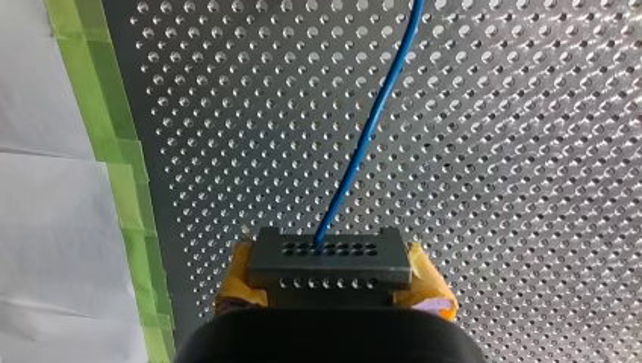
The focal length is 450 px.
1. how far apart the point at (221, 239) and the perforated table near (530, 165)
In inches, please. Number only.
12.5
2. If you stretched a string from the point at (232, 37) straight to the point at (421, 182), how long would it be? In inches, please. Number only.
8.4
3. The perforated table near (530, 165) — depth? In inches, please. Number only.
16.2
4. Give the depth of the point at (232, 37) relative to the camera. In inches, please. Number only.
15.0
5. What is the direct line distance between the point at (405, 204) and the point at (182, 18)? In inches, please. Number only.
10.2
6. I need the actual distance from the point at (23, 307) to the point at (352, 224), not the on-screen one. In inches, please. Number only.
18.9
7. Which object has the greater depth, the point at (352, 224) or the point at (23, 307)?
point at (23, 307)
